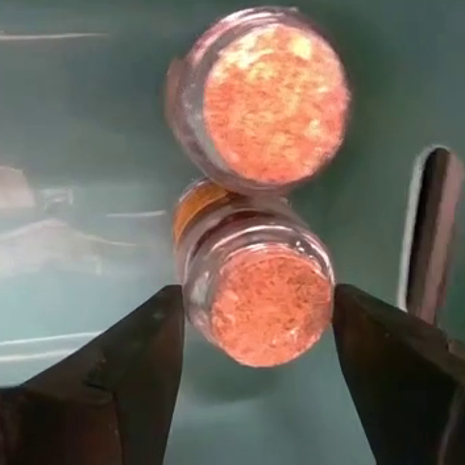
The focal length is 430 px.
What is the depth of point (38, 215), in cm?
14.6
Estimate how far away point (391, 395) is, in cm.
7.7
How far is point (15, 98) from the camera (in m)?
0.13
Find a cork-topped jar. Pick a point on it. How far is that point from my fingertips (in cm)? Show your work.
Where the fingertips would meet: at (262, 301), depth ≈ 10.9 cm
Cork-topped jar: at (257, 90), depth ≈ 8.2 cm
Forward = object depth − fingertip depth = 8.2 − 10.9 = -2.7 cm
Right of the fingertips ≈ -0.4 cm
Down from the fingertips ≈ -4.5 cm
Straight-line distance = √(forward² + right² + down²) = √((-2.7)² + (-0.4)² + (-4.5)²) = 5.3 cm
